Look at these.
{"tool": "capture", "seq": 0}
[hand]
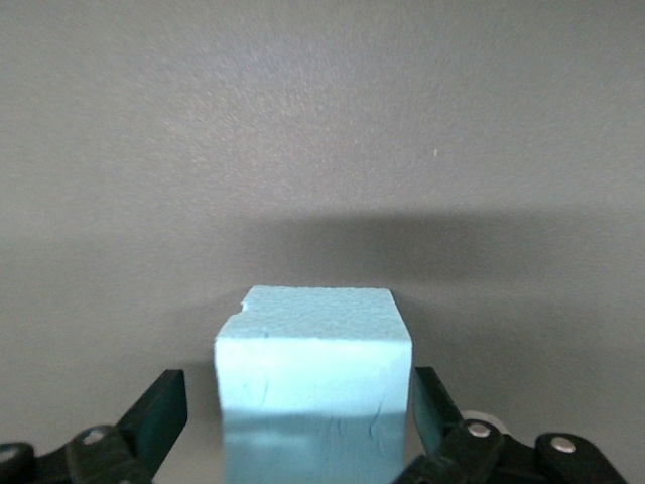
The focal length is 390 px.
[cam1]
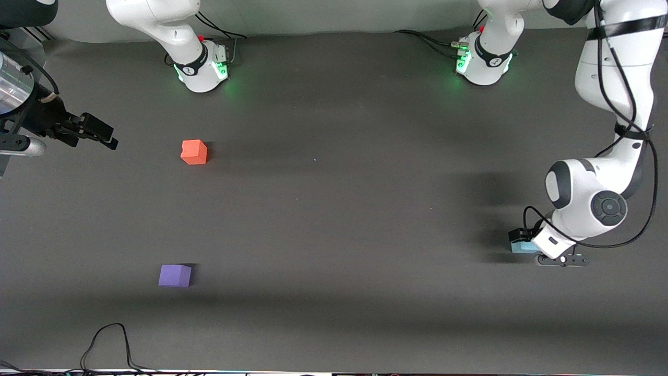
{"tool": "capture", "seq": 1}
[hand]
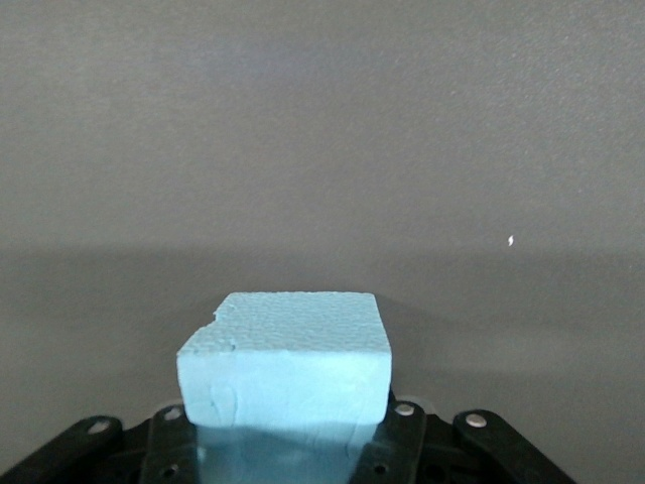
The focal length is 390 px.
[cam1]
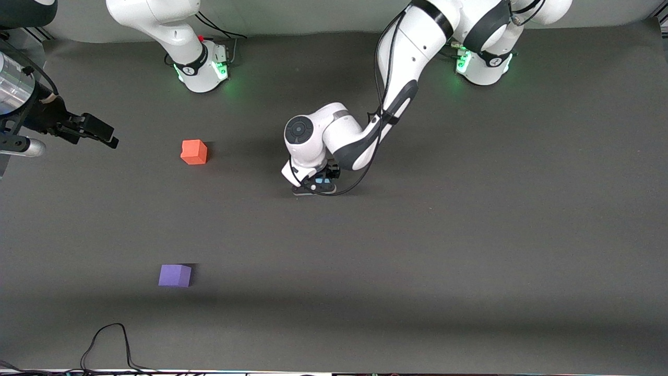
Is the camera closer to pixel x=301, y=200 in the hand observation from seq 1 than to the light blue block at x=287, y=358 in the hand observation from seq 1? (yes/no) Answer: No
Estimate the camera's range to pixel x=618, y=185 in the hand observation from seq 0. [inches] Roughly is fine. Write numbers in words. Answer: Six inches
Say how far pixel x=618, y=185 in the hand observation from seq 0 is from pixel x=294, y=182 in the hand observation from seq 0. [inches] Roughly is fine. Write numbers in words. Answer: Five inches
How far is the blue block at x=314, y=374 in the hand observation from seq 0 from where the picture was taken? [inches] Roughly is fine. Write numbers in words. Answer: Four inches
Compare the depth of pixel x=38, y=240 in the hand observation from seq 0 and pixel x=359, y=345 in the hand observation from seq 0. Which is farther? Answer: Pixel x=38, y=240 in the hand observation from seq 0
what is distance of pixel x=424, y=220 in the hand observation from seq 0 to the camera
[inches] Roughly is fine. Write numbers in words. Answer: Six inches
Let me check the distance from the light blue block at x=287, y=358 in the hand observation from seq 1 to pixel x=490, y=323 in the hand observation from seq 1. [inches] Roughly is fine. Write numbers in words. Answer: Four inches
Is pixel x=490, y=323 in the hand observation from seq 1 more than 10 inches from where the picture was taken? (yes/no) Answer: No
